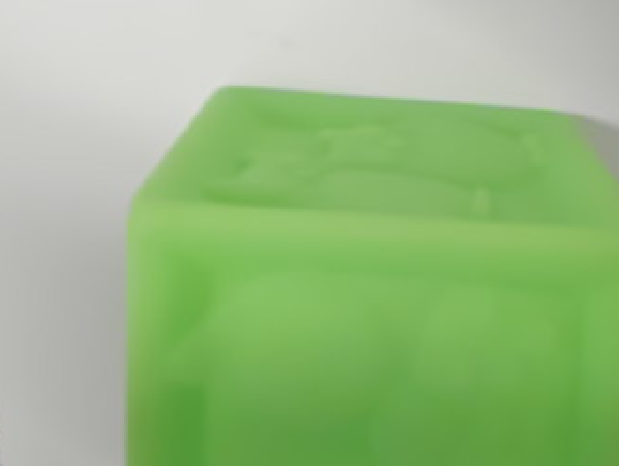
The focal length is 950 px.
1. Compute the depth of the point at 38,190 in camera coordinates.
Depth: 15.1 cm.
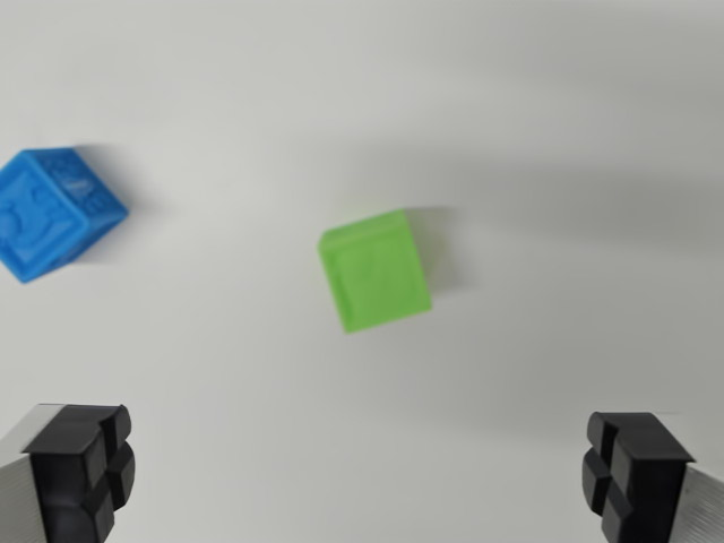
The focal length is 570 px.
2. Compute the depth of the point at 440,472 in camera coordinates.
Depth: 40.7 cm.
